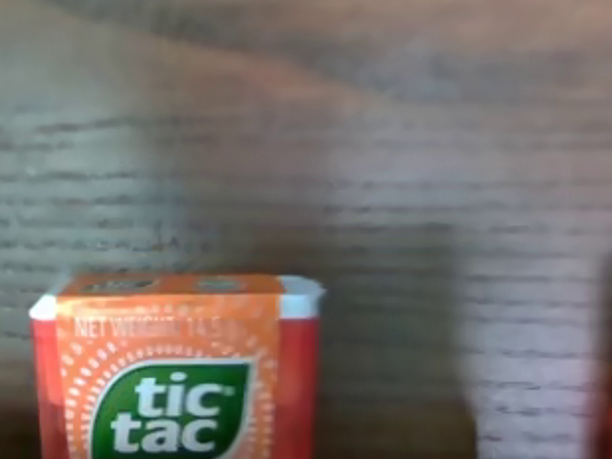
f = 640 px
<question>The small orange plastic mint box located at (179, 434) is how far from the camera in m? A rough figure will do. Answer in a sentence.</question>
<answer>The z-distance from the camera to the small orange plastic mint box located at (179, 434) is 0.08 meters.</answer>
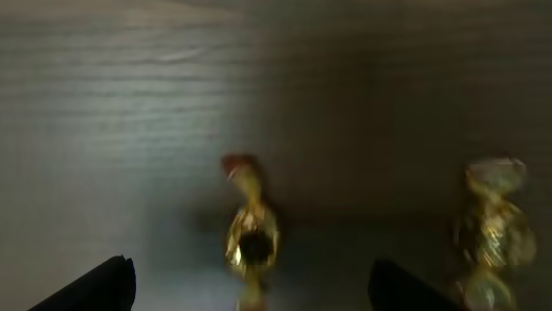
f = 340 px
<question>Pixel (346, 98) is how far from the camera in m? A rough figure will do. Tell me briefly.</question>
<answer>The z-distance from the camera to pixel (346, 98) is 0.13 meters.</answer>
